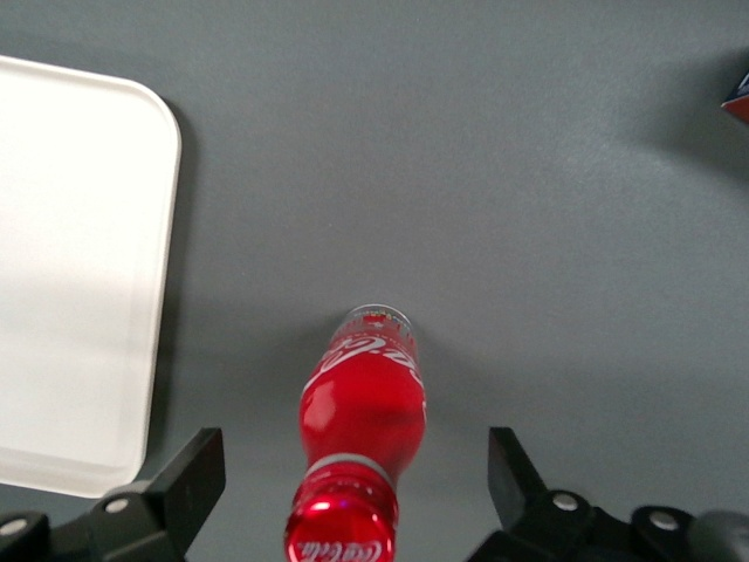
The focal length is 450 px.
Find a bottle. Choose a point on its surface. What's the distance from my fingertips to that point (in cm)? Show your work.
Where the fingertips would meet: pixel (351, 436), depth: about 15.5 cm
Bottle: pixel (364, 423), depth: about 15.4 cm
Forward = object depth - fingertip depth = 15.4 - 15.5 = -0.1 cm
Right of the fingertips: about 0.4 cm
Down from the fingertips: about -0.5 cm
Distance = sqrt(forward^2 + right^2 + down^2) = sqrt((-0.1)^2 + 0.4^2 + (-0.5)^2) = 0.6 cm
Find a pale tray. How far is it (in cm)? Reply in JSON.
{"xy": [70, 269], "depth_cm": 28.6}
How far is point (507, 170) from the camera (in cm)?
27.8
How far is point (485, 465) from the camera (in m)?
0.303
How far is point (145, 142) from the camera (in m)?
0.275
